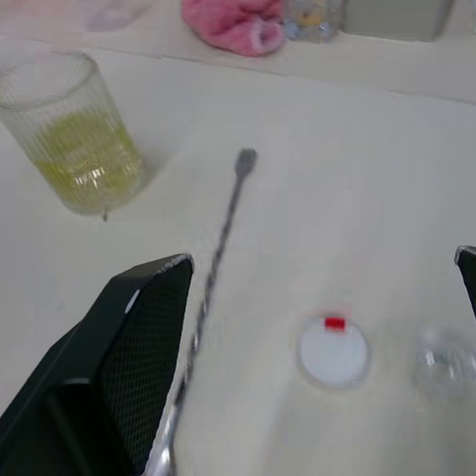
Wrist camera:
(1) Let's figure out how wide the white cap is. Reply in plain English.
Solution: Side to side, the width of the white cap is about 3.9 cm.
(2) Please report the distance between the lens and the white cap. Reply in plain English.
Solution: Relative to the camera, the white cap sits at a depth of 21.3 cm.
